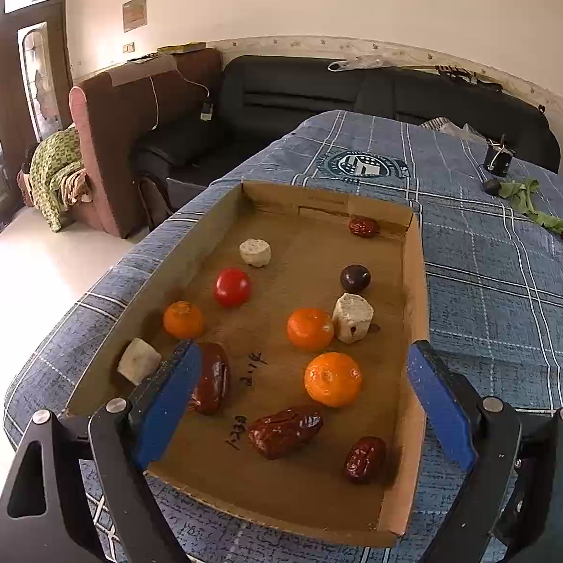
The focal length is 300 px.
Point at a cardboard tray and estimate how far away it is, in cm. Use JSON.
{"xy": [299, 492], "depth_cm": 13.3}
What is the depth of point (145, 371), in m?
0.17
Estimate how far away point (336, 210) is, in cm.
32.3
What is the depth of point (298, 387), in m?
0.18
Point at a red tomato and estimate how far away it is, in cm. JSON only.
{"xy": [232, 284], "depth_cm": 22.4}
